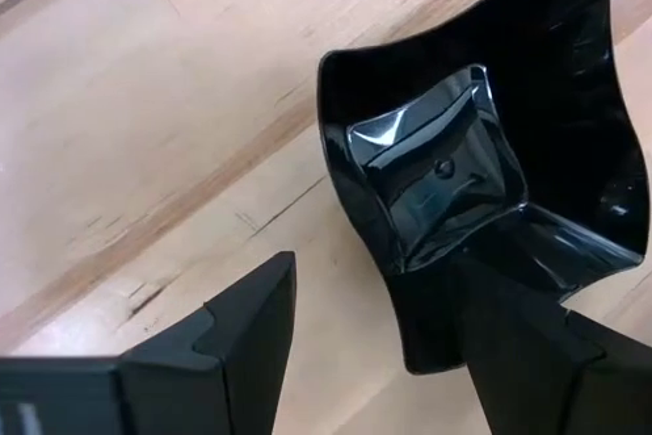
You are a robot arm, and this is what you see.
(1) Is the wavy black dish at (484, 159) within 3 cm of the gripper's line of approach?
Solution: nope
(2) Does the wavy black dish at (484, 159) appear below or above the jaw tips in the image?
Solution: above
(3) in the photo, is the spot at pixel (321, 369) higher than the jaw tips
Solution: nope
